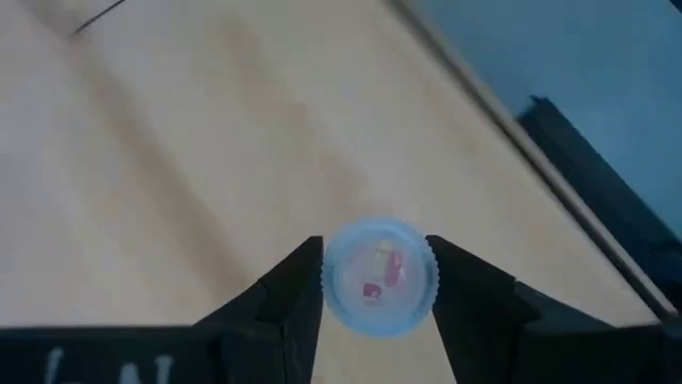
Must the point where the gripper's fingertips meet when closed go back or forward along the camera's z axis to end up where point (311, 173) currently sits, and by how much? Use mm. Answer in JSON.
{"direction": "forward", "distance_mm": 127}

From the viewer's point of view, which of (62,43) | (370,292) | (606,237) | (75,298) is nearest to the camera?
(370,292)

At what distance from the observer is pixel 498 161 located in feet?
0.754

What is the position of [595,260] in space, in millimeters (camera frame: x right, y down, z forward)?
(163, 45, 219)

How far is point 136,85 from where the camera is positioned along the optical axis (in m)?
0.251

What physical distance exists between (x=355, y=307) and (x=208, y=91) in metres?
0.213

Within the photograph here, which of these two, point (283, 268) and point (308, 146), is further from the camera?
point (308, 146)

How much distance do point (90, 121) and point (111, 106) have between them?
0.022m

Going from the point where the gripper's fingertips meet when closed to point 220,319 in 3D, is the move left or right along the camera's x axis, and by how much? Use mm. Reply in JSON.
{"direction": "left", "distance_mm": 31}

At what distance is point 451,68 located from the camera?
0.248 m

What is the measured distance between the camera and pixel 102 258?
28.0cm

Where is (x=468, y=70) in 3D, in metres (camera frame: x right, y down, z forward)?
(0.097, -0.091, 0.262)

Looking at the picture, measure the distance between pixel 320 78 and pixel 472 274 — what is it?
200mm

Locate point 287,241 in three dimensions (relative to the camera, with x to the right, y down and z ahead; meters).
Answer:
(-0.035, 0.034, 0.231)

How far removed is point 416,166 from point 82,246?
0.275m

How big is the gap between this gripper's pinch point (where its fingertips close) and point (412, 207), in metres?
0.126

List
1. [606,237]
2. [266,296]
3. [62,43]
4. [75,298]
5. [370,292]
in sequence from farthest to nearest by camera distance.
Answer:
[62,43] > [75,298] > [606,237] > [370,292] > [266,296]

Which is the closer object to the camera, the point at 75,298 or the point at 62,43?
the point at 75,298

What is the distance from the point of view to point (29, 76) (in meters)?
0.306

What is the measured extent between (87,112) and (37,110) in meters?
0.046

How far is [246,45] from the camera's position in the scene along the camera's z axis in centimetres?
25.1

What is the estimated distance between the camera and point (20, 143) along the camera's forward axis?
297 millimetres

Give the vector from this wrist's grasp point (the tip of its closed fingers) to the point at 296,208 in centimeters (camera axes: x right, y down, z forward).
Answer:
(-4.0, -0.6, 12.4)

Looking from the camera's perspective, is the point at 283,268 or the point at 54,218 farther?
the point at 54,218

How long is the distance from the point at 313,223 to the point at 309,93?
0.091 m

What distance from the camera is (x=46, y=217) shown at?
0.287m

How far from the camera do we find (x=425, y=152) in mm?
234
